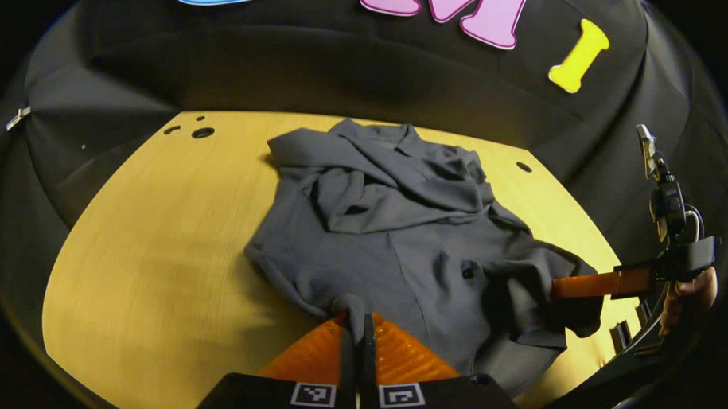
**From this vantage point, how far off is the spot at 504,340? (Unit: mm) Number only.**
207

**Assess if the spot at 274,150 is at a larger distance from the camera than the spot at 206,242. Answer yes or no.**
yes

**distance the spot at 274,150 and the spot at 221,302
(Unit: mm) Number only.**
273

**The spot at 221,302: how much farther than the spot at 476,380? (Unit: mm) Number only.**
151

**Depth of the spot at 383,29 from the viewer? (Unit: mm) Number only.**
388

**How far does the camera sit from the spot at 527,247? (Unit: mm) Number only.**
319

